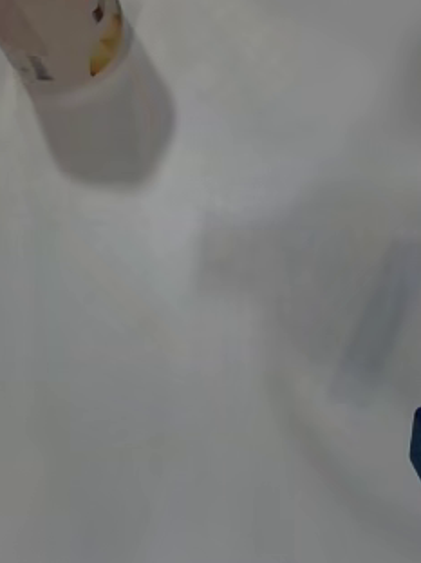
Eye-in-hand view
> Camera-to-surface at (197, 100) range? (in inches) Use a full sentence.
The camera's distance to the surface at (197, 100) comes out to 14.6 inches.
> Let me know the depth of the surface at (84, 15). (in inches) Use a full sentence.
Along the camera's viewing axis, the surface at (84, 15) is 13.0 inches out.
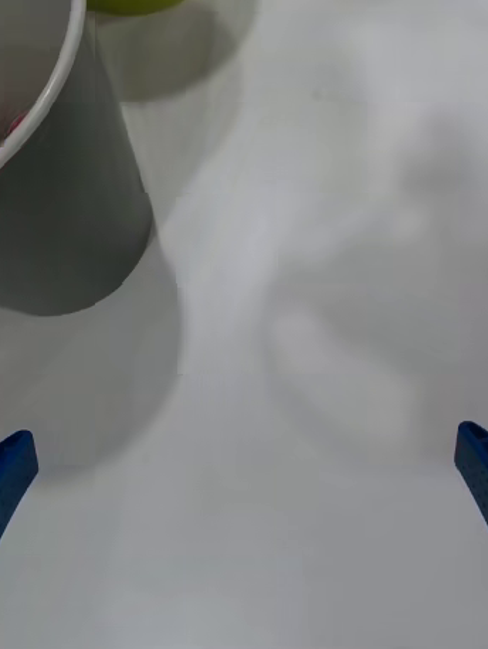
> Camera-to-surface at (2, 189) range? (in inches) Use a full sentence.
The camera's distance to the surface at (2, 189) comes out to 8.9 inches.
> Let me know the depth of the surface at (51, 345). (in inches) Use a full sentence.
Along the camera's viewing axis, the surface at (51, 345) is 17.0 inches out.
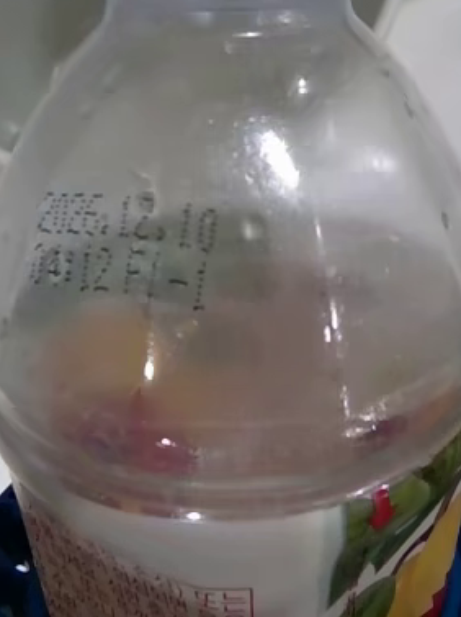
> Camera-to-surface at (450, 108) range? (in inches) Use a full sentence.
The camera's distance to the surface at (450, 108) comes out to 17.7 inches.
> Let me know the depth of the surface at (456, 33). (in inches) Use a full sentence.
Along the camera's viewing axis, the surface at (456, 33) is 17.7 inches out.
